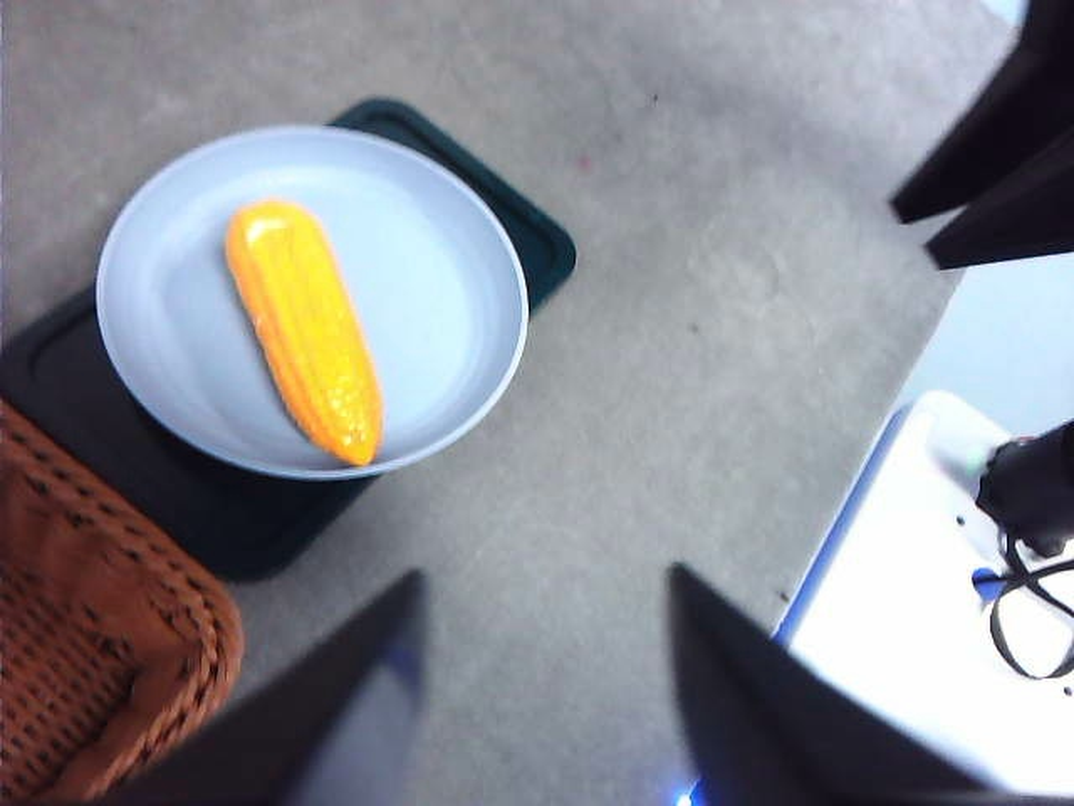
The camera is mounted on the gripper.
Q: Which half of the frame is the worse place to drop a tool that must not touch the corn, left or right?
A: left
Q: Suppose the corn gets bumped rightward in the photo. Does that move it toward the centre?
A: yes
